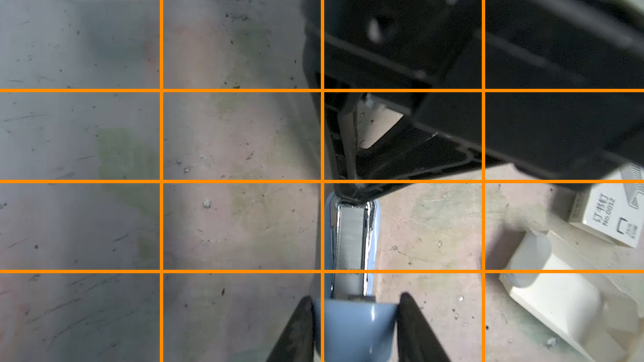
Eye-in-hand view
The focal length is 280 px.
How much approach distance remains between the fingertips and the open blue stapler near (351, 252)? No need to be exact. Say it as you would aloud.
Four centimetres
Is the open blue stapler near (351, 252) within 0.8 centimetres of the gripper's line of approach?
Nope
